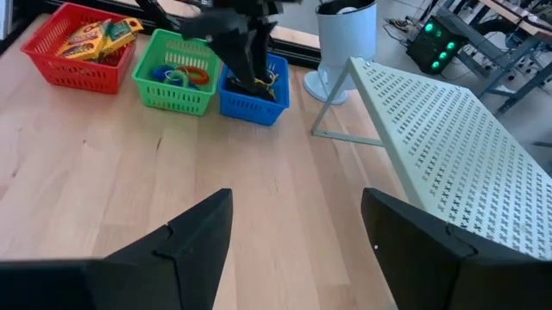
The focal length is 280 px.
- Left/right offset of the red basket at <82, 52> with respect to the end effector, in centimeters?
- 28.8 centimeters left
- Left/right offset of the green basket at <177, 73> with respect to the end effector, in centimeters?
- 16.4 centimeters left
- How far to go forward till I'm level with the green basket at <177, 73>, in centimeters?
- 35.7 centimeters
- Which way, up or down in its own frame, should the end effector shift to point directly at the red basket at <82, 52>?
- up
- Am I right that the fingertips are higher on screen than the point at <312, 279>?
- yes
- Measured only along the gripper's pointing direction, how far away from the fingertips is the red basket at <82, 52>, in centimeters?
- 32.7 centimeters
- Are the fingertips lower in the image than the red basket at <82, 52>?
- yes
